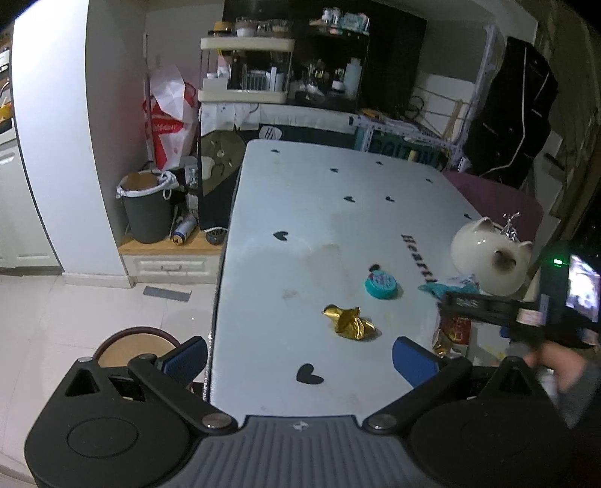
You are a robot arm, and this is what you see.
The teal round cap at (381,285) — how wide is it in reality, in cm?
5.0 cm.
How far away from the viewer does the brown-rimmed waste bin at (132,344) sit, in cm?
56.8 cm.
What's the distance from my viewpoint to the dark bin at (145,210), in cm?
101.8 cm.
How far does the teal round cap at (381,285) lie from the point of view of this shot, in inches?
16.0 in.
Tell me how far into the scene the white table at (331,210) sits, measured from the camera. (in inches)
22.4 in.
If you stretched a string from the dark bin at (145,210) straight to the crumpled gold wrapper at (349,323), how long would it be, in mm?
1026 mm.
